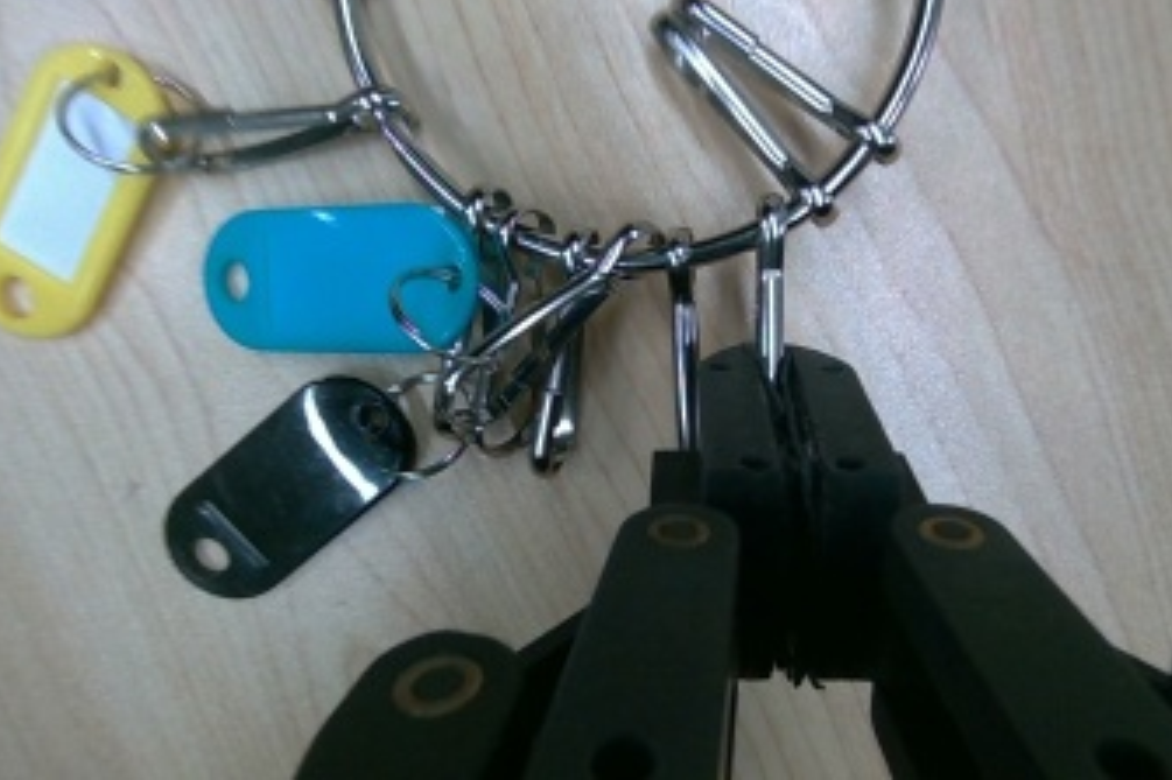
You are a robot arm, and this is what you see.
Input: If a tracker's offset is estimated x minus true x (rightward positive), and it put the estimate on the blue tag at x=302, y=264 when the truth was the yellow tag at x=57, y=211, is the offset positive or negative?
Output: Positive.
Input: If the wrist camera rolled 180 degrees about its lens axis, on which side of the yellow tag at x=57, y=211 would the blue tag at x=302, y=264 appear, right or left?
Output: Left.
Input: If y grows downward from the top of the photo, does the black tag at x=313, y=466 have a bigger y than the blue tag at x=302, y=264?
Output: Yes.
